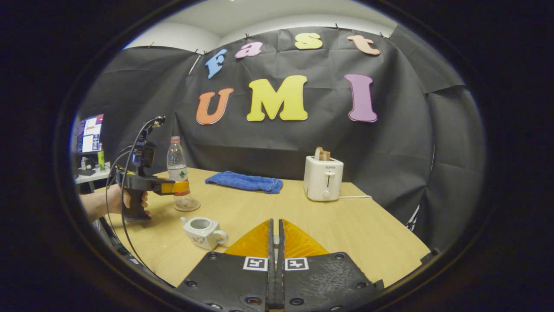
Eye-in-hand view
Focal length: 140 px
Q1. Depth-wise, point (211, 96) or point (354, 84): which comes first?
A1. Point (354, 84) is in front.

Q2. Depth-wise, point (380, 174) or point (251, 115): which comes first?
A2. Point (380, 174) is in front.

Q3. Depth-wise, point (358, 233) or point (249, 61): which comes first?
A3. Point (358, 233) is in front.

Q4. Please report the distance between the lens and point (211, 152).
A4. I'd estimate 83.1cm.

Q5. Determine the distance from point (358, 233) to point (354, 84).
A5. I get 71.9cm.

